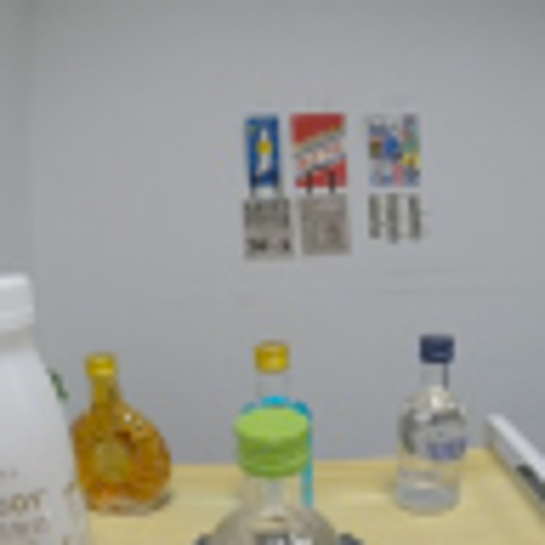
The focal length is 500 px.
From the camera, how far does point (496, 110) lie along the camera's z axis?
1875 mm

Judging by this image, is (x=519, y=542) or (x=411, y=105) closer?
(x=519, y=542)

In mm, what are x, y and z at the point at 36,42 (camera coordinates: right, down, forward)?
(-1056, -1066, 1898)

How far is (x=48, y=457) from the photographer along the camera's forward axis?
14.9cm

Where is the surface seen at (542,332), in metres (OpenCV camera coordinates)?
(1.194, 0.247, 1.956)

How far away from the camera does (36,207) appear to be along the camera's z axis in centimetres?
196.3

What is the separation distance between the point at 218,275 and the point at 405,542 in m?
1.78

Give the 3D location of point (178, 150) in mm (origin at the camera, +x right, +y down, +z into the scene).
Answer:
(-372, -494, 1929)

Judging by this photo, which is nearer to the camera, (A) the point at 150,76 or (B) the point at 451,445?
(B) the point at 451,445

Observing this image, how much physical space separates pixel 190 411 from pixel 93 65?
155.0 cm

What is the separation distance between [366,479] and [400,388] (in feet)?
5.93

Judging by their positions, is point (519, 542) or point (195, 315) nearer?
point (519, 542)

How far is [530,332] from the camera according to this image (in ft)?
6.42

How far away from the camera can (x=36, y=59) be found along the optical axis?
190.5cm

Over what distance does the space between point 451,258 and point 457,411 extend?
1.81 meters

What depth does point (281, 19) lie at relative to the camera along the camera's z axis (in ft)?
6.13

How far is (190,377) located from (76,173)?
3.239 ft

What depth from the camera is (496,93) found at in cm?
186.9

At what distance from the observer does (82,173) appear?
6.388ft

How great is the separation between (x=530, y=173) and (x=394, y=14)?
0.88 metres

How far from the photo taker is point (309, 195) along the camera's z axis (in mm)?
1934
